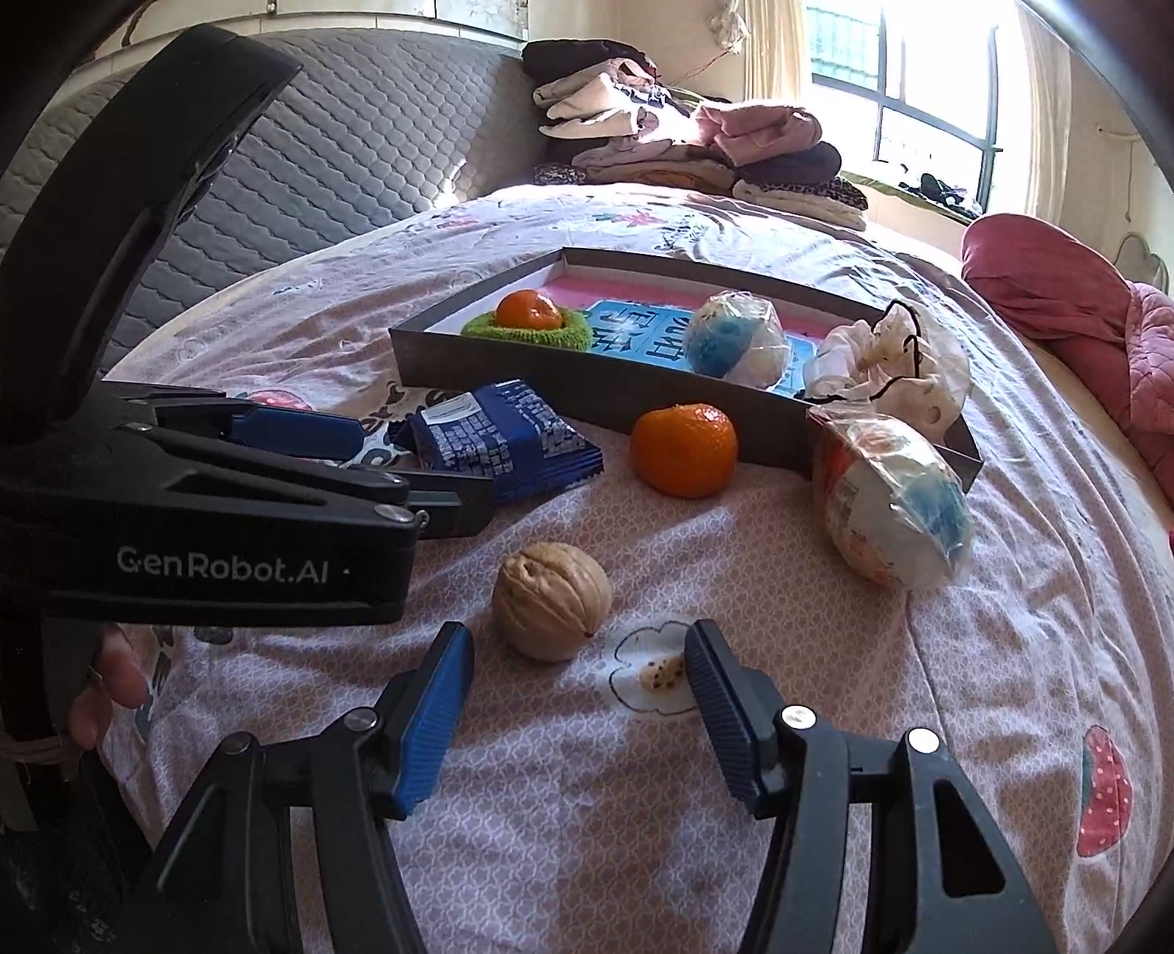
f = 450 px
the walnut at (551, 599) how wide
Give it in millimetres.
31 mm
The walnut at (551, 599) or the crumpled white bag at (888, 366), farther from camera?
the crumpled white bag
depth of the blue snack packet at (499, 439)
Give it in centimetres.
14.6 cm
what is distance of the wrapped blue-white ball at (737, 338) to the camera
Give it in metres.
0.171 m
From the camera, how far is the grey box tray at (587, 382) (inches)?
7.4 in
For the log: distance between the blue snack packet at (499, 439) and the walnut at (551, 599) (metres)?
0.062 m
